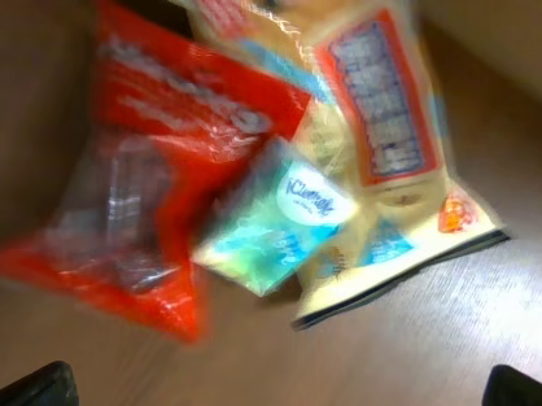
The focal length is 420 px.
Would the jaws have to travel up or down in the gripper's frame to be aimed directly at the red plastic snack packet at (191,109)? up
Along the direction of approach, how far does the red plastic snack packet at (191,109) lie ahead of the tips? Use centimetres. 12.4
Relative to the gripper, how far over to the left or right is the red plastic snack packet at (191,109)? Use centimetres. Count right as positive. -4.0
